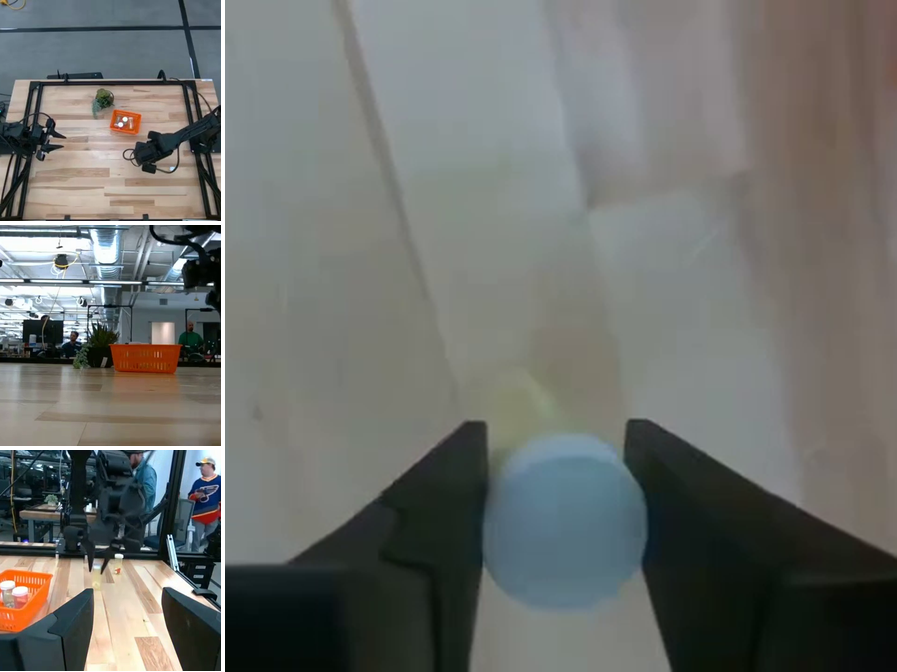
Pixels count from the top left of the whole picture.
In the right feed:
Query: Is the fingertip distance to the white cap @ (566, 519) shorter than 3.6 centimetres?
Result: Yes.
